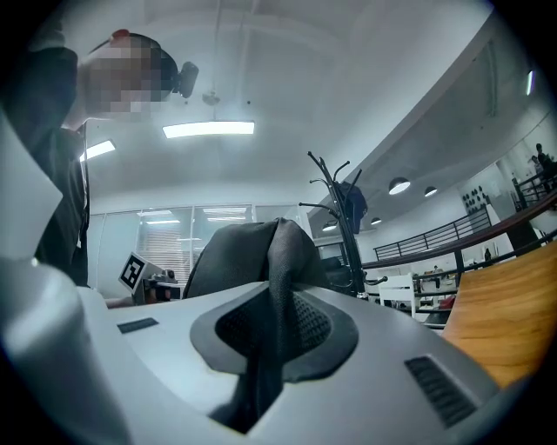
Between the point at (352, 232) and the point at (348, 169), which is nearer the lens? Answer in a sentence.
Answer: The point at (348, 169) and the point at (352, 232) differ in depth, and the closer of them is the point at (352, 232).
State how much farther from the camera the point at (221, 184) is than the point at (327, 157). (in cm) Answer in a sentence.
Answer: In this image, the point at (221, 184) is behind the point at (327, 157) by roughly 47 cm.
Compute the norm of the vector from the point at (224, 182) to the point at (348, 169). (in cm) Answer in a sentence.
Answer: The point at (224, 182) and the point at (348, 169) are 217 cm apart.
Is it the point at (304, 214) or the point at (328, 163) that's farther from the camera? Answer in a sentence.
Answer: Given the point at (304, 214) and the point at (328, 163), the farther one from the lens is the point at (304, 214).
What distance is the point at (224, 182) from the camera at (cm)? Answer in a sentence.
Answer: Seen from the camera, the point at (224, 182) lies at a depth of 244 cm.
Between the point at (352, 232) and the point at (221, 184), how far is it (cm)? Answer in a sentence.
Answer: Taking depth into account, the point at (221, 184) and the point at (352, 232) are 248 cm apart.
